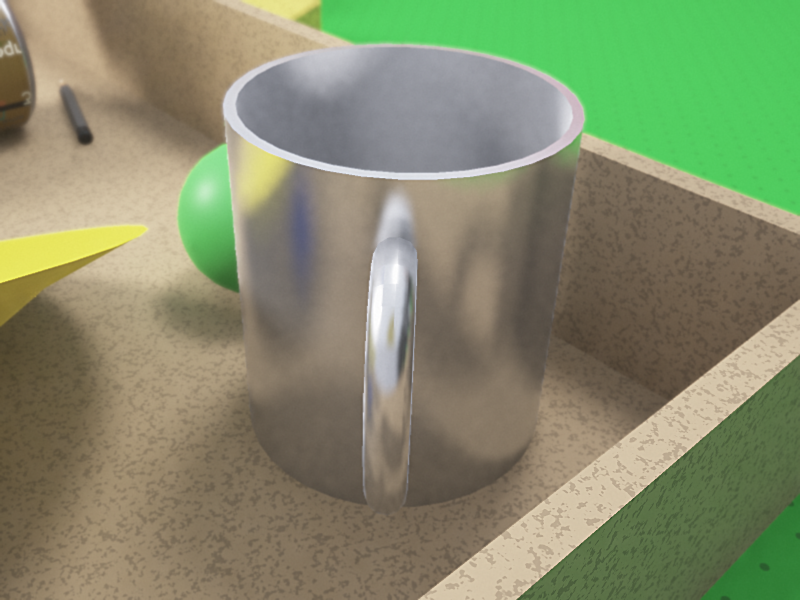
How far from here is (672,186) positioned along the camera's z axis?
0.25m

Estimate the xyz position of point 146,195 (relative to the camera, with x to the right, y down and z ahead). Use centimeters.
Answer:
(-11.4, -4.7, 38.7)

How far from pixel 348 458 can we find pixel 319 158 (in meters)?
0.09

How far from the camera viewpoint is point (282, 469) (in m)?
0.25

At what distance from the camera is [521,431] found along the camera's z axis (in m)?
0.25

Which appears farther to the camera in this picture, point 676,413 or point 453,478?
point 453,478

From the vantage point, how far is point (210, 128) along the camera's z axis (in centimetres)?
43.7

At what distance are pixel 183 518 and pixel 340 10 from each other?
498 millimetres

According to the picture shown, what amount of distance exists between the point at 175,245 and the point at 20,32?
144 millimetres

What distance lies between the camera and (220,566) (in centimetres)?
22.1

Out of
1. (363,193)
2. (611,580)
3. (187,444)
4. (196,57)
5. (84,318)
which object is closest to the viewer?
(611,580)

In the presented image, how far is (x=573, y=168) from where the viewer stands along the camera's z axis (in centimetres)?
21.1

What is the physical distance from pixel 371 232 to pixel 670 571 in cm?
9.8

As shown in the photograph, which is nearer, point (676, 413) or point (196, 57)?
point (676, 413)

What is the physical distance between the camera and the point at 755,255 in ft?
0.78

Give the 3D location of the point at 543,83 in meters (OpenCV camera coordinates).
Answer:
(0.039, -0.059, 0.237)

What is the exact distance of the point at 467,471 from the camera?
0.782 feet
